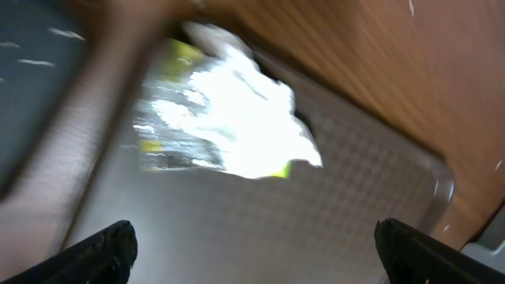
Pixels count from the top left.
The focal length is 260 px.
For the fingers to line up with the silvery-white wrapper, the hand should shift 2.7 cm to the left.
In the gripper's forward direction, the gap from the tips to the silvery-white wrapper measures 10.6 cm.
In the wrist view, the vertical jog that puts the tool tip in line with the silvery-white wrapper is 0.6 cm up.
